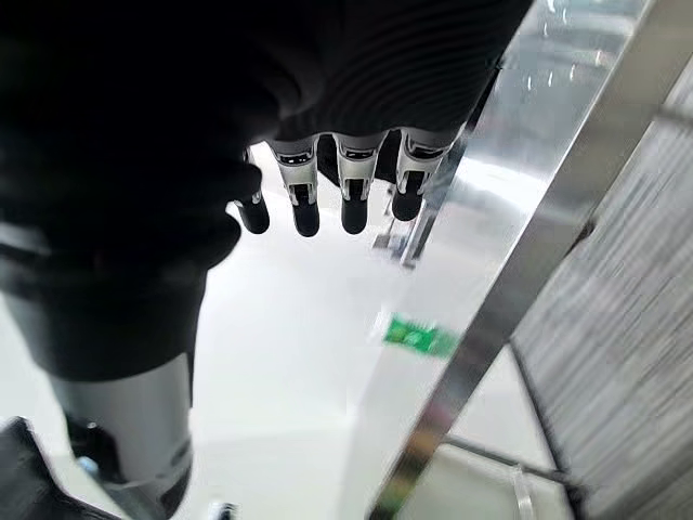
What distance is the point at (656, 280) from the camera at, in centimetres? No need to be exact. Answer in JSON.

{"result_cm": 110}

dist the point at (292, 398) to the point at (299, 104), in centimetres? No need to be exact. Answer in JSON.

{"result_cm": 111}

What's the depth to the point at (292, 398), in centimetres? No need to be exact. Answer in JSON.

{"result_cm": 108}

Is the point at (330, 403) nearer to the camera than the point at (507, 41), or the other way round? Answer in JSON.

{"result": "point at (507, 41)"}

